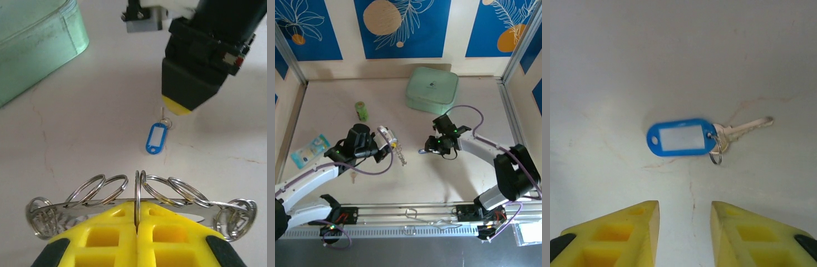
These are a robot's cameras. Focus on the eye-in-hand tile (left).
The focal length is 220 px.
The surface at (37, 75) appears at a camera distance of 370 millimetres.
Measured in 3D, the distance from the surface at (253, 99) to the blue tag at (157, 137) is 158 millimetres.
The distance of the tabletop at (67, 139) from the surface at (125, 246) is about 271 millimetres.
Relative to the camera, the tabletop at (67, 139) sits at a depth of 315 millimetres.
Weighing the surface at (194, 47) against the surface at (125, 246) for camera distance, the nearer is the surface at (125, 246).
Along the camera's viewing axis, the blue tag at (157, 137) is 301 millimetres out.
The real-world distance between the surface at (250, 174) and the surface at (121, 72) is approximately 254 millimetres.
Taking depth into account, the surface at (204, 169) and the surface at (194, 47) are 155 millimetres apart.
